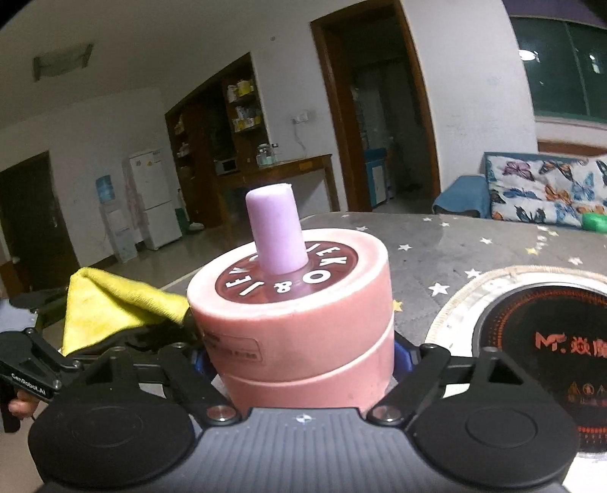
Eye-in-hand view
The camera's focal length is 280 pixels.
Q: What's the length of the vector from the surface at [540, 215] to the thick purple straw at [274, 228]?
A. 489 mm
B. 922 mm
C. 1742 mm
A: C. 1742 mm
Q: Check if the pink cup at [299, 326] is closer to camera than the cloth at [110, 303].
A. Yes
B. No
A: A. Yes
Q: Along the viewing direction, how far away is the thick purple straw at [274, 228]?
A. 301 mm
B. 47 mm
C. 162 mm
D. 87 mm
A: D. 87 mm
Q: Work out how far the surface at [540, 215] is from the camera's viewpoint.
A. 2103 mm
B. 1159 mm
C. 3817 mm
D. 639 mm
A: B. 1159 mm
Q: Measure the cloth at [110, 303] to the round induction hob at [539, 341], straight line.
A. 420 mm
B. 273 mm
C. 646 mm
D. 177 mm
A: A. 420 mm
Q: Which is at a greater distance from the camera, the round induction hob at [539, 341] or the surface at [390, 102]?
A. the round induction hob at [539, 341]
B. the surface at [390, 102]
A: B. the surface at [390, 102]
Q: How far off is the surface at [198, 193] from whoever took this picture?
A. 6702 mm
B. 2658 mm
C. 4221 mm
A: C. 4221 mm
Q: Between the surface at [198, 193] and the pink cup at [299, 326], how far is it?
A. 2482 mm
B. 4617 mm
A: B. 4617 mm
